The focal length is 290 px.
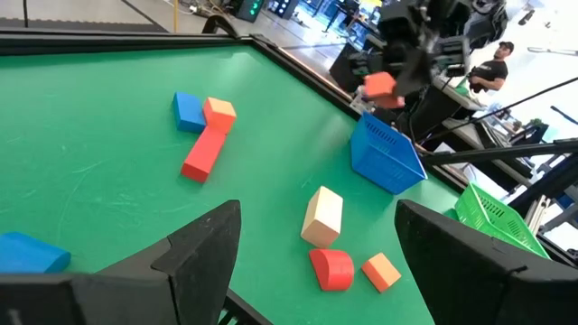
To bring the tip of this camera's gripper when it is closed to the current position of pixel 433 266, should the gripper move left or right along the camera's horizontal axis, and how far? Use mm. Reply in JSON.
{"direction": "right", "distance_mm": 30}

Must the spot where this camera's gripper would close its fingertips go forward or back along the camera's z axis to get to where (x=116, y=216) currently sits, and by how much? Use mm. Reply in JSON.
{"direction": "forward", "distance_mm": 106}

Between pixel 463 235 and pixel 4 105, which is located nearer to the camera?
pixel 463 235

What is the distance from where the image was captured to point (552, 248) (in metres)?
0.630

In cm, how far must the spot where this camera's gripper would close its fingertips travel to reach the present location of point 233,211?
3.3

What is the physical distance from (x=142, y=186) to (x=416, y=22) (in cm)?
44.3

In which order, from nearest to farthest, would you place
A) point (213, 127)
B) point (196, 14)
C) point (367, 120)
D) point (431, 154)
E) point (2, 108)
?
point (2, 108), point (213, 127), point (367, 120), point (431, 154), point (196, 14)

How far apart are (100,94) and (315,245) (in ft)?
0.908

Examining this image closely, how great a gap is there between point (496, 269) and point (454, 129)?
1.052 meters

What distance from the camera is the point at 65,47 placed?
32.4 cm

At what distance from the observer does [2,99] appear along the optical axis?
24.1 cm

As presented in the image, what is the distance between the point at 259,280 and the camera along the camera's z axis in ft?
0.781

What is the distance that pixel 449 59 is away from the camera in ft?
1.333

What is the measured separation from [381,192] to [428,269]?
0.406m

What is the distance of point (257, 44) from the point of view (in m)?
0.712

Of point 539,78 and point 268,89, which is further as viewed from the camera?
point 539,78

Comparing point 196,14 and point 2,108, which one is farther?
point 196,14

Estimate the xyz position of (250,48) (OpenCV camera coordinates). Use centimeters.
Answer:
(-9.9, -28.3, 70.7)

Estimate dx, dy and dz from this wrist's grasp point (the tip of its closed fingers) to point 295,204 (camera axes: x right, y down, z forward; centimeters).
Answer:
(-0.5, 2.7, 23.0)

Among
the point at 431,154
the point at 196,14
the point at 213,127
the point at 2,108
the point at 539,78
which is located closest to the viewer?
the point at 2,108

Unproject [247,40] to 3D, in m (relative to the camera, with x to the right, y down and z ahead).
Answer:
(-0.105, -0.295, 0.689)

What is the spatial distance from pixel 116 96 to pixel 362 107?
1.759 feet

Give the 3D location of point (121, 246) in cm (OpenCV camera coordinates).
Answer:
(-11.8, 5.6, 20.2)

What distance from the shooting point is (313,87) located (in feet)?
2.297

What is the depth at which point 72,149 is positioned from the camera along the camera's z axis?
0.240 m

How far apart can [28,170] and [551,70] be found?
3907 millimetres

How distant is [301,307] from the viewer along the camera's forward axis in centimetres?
23.9
